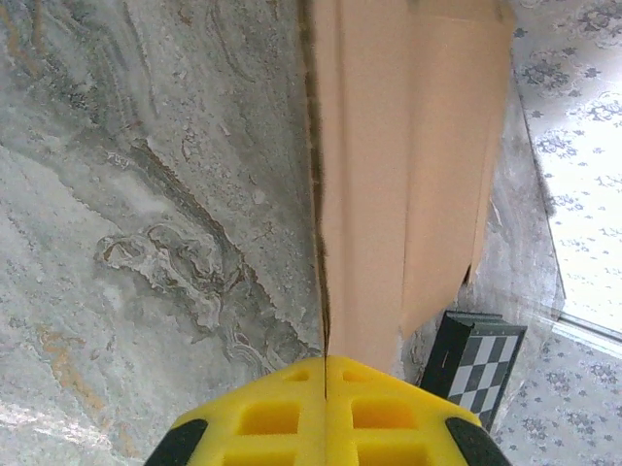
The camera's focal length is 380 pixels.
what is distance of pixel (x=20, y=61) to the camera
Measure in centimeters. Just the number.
18.0
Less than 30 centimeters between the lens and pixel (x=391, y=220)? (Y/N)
N
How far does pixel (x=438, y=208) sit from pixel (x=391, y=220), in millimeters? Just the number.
79
